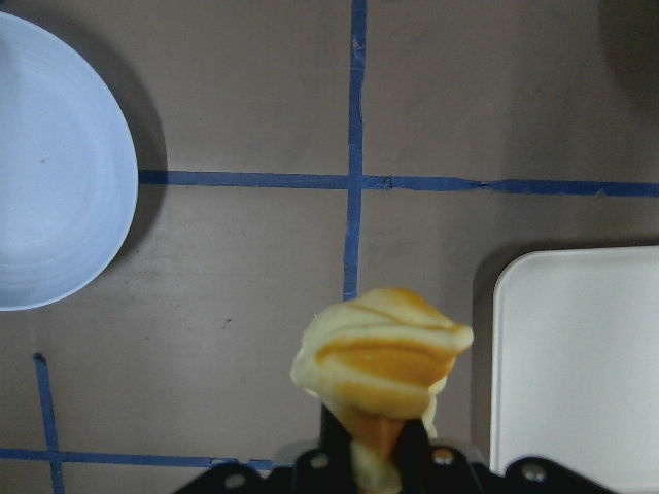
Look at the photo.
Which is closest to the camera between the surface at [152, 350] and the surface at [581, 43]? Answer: surface at [581, 43]
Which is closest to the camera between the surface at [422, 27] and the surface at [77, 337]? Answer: surface at [422, 27]
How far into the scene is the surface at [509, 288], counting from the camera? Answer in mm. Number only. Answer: 357
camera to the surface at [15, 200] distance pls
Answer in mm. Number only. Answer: 348
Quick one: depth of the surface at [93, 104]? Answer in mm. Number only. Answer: 321
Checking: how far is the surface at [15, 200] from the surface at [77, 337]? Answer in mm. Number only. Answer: 114
